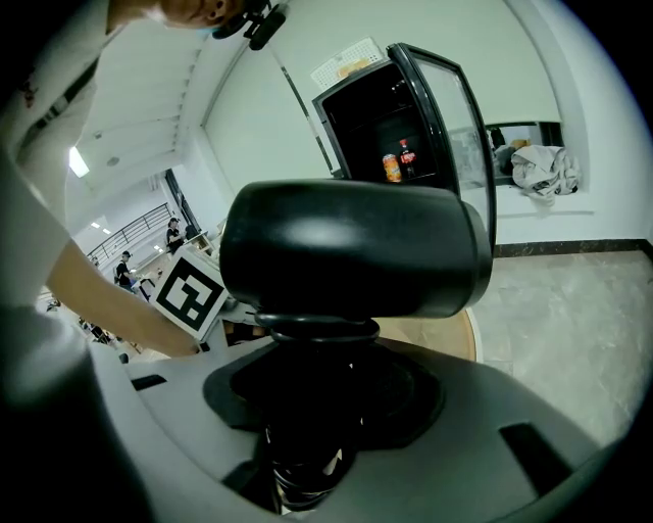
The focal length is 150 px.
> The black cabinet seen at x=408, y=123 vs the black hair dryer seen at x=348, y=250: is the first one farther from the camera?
Yes
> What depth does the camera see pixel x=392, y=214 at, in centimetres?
6.1 centimetres
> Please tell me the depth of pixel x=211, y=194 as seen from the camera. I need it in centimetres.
216.7 centimetres
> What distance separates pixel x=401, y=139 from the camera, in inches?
20.4 inches
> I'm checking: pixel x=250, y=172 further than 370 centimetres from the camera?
No
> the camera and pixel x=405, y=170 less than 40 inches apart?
Yes
